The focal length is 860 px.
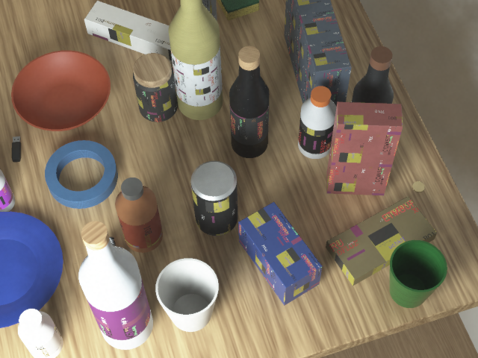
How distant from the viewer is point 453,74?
5.616 ft

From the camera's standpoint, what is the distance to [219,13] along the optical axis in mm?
1545

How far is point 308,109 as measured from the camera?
130.2 centimetres

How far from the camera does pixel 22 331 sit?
1163 mm

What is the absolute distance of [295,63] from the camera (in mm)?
1448

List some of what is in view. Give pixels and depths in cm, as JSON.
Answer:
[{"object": "jar", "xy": [154, 87], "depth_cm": 134.6}, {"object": "box", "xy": [378, 239], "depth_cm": 128.9}]

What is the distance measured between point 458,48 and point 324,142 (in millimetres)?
464

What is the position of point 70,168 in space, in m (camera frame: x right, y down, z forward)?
(-0.271, -0.016, 1.386)

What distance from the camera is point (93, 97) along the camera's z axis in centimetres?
144.8

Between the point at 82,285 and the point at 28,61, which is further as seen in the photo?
the point at 28,61

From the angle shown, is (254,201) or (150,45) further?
(150,45)

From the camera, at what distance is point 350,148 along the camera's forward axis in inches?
48.78

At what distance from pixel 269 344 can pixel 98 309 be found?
267 mm

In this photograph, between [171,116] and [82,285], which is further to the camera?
[171,116]

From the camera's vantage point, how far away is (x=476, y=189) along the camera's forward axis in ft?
5.787

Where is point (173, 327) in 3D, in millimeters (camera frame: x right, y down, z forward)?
(-95, 215, 1251)

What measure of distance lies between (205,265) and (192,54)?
31.8 cm

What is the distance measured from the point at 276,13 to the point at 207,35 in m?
0.315
